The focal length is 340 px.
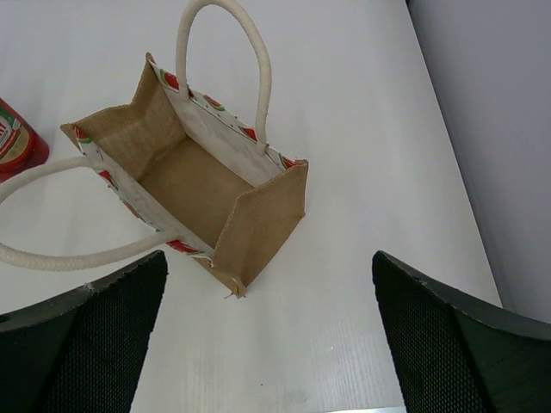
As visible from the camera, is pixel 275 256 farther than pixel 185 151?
No

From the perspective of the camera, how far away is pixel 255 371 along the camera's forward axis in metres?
0.38

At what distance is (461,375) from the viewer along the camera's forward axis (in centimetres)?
7.9

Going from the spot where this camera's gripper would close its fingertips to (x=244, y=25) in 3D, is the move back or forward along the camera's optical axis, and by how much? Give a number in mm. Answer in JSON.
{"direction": "forward", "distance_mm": 108}

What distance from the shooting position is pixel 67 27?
1.935 ft

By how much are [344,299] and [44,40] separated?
2.149 feet

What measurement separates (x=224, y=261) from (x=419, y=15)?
0.57 m

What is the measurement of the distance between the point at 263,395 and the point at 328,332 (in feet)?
0.33

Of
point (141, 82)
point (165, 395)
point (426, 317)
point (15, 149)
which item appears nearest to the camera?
point (426, 317)

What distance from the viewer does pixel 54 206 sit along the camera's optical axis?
18.19 inches

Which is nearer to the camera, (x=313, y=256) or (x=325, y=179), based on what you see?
(x=313, y=256)

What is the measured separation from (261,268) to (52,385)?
0.35 m

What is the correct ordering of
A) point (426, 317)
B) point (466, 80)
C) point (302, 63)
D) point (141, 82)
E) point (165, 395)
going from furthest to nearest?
point (302, 63) → point (466, 80) → point (165, 395) → point (141, 82) → point (426, 317)

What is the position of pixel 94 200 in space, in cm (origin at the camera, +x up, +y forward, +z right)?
(1.3, 46.4, -25.1)

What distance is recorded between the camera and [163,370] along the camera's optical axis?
1.263 ft

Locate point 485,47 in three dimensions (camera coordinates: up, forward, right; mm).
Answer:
(212, 436, 275)

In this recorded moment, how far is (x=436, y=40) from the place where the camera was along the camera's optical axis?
0.54 metres

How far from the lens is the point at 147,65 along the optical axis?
0.35 meters

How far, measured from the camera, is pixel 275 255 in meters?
0.43

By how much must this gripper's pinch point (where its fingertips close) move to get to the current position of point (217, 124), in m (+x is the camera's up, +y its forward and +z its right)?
(0.115, 0.227, -0.061)

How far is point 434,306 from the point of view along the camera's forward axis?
92 millimetres

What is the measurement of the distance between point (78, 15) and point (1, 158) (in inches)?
13.11

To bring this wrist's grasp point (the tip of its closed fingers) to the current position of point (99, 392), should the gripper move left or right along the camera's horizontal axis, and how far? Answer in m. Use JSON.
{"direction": "left", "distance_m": 0.045}

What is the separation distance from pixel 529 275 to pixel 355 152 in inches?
10.41

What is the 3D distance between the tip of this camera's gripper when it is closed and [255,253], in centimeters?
26.0

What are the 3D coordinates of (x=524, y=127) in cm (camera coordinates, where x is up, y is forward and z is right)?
(9.4, 38.5, 28.8)

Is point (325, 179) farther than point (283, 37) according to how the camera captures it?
No
